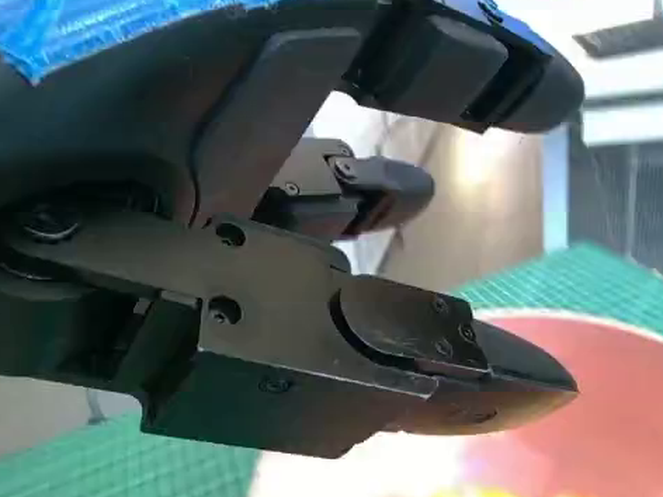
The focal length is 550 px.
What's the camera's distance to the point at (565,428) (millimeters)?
270
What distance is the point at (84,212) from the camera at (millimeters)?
62
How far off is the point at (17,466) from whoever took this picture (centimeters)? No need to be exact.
38
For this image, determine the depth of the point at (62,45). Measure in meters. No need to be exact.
0.05
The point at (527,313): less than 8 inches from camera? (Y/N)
N
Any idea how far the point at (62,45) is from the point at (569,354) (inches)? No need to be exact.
11
